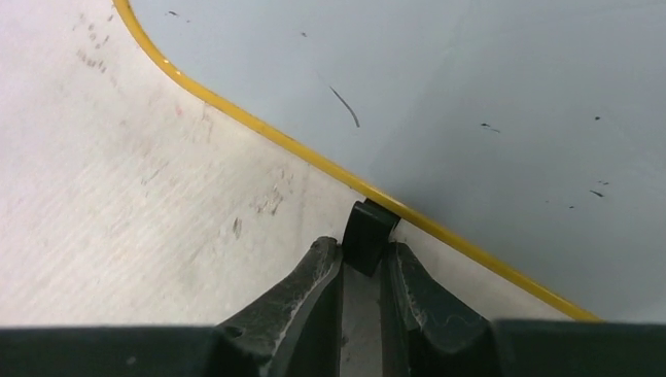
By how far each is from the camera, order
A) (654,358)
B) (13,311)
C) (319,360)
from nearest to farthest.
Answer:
(654,358) < (319,360) < (13,311)

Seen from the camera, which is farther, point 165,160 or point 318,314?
point 165,160

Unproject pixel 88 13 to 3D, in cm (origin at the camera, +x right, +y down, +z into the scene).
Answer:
(-9.6, -6.9, 18.4)

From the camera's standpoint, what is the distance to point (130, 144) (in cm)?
16.9

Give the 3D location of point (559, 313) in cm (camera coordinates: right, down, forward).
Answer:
(7.9, 4.4, 14.9)

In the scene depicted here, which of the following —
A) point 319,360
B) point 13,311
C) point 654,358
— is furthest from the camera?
point 13,311

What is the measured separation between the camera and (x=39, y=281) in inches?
6.25

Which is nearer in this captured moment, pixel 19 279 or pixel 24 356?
pixel 24 356

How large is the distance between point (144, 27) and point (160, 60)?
1.3 cm

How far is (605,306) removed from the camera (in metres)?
0.14

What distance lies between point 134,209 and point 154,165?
0.02 meters

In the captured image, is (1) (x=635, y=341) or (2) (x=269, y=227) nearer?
(1) (x=635, y=341)

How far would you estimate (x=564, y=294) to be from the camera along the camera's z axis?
14.7 cm

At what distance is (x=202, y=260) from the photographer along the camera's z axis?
0.516 ft

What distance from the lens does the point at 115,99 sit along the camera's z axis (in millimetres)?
174

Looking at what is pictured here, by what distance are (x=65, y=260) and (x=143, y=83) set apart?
69 millimetres

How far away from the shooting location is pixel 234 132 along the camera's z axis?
0.551ft

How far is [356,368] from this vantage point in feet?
0.48

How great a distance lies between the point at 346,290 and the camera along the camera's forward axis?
15.1 centimetres

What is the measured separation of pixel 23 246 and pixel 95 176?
0.03m

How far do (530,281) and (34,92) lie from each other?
194 mm

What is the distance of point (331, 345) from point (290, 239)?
0.07 meters

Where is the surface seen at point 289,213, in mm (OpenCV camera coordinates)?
(-15, 9, 159)
